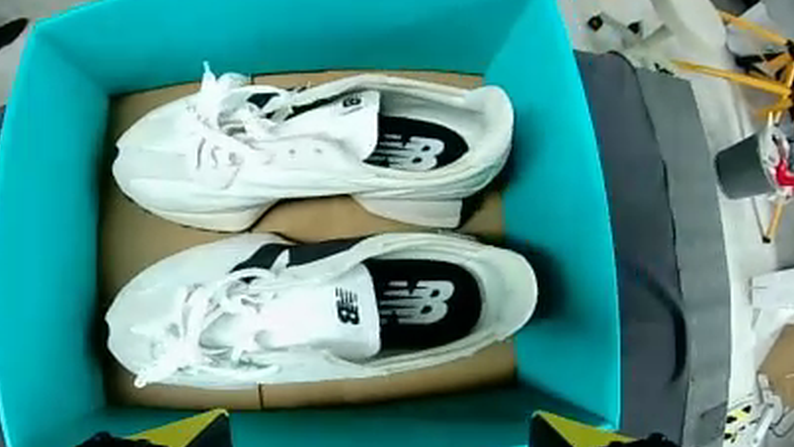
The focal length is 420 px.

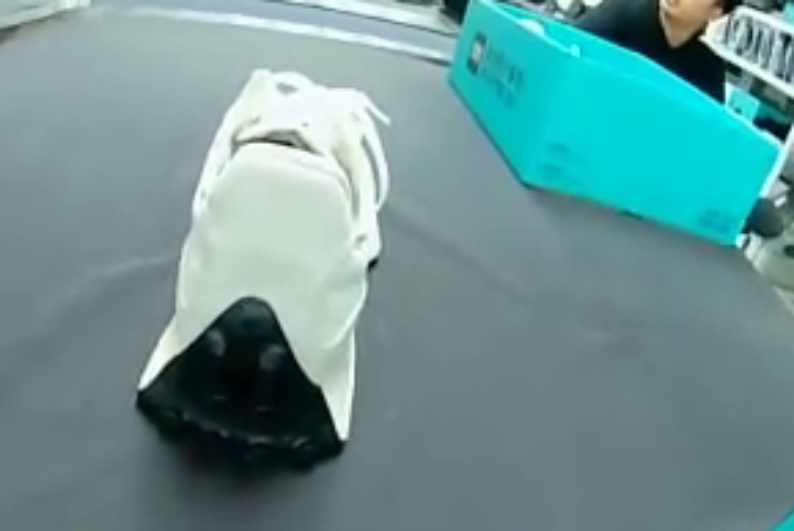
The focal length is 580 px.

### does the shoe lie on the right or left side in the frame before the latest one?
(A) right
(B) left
(B) left

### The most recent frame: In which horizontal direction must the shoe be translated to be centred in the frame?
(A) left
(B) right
(B) right

